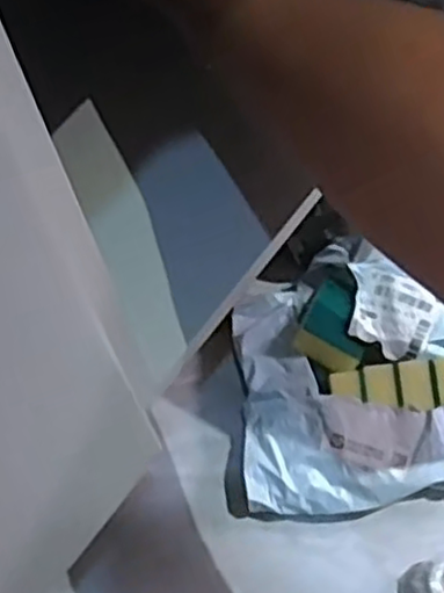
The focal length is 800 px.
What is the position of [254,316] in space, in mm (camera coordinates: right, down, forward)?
(31, 19, 773)

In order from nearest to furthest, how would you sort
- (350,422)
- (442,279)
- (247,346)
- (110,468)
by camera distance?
(442,279) < (110,468) < (350,422) < (247,346)

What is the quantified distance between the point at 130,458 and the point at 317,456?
0.33 meters

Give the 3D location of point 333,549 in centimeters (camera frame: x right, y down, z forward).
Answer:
(9.9, 22.6, 71.7)

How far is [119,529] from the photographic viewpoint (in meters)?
0.74

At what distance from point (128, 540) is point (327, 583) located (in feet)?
0.60

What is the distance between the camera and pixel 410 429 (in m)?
0.68

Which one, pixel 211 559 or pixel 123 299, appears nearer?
pixel 123 299

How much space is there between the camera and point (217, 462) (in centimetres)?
75.6

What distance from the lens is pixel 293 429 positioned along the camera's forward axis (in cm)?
70.7

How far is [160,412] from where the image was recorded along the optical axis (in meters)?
0.77

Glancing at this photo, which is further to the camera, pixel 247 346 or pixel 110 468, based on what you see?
pixel 247 346

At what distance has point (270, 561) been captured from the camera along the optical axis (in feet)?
2.35

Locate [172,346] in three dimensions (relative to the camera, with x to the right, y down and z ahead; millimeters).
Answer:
(-28, 28, 450)

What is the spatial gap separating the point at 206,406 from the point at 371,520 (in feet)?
0.62

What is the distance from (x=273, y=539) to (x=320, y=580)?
0.179 ft

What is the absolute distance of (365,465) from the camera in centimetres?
68.0

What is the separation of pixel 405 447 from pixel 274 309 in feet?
0.60

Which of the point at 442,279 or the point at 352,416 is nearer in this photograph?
the point at 442,279

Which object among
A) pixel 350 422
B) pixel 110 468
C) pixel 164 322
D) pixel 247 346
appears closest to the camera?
pixel 110 468

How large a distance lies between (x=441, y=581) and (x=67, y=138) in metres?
0.46

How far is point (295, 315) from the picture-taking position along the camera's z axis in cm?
77.8

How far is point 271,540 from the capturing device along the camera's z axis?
2.374 ft
